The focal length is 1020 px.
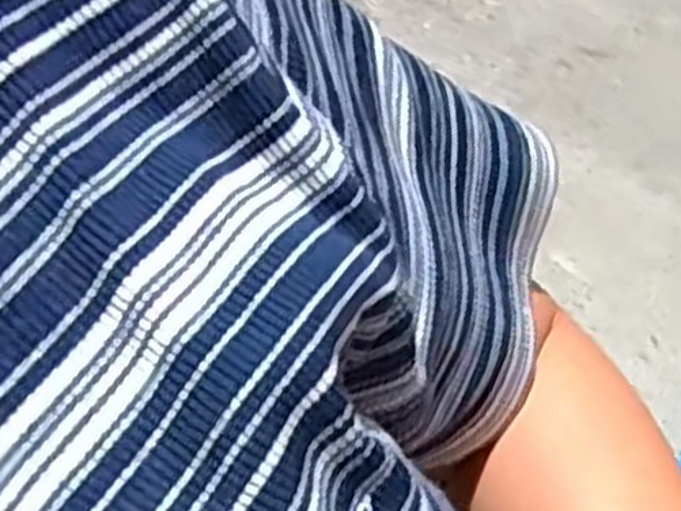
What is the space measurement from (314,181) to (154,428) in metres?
0.060

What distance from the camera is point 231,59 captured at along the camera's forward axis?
0.211 metres

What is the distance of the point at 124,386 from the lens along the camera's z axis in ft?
0.608

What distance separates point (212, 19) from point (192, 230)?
4.4 centimetres

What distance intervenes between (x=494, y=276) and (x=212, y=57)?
5.65 inches

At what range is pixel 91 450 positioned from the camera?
18.3cm

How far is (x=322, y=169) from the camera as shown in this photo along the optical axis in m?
0.218

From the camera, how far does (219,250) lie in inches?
7.69

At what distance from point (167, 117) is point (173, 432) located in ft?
0.197

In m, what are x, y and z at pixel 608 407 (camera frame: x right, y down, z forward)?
(0.093, 0.053, 0.346)

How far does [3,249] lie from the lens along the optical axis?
0.610 ft

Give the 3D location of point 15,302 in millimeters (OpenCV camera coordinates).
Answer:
(-51, 7, 186)

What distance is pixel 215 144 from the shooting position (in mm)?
209

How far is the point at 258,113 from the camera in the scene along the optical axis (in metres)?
0.214

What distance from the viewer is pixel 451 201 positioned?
12.10 inches

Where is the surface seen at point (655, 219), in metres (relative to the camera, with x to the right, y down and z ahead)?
(0.434, -0.049, 1.356)
